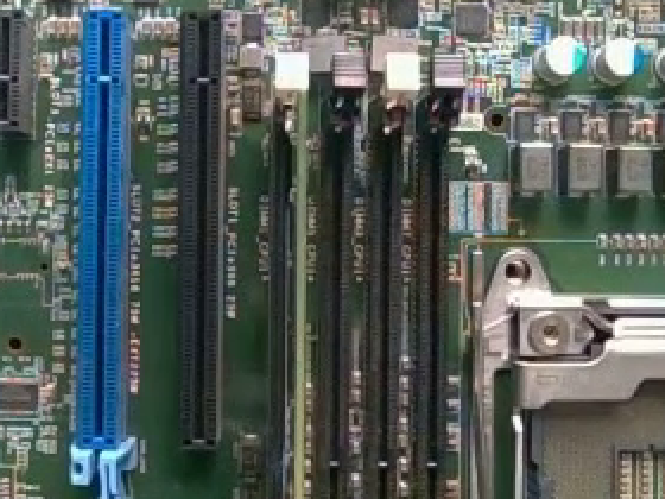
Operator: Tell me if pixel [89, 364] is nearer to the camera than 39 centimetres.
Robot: Yes.
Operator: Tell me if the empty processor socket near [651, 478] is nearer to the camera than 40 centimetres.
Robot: Yes.
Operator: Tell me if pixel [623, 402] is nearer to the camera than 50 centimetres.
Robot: Yes.
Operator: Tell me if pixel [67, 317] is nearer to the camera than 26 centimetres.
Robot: Yes.
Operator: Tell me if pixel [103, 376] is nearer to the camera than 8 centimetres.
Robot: No.
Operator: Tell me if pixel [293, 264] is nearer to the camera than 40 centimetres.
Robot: Yes.
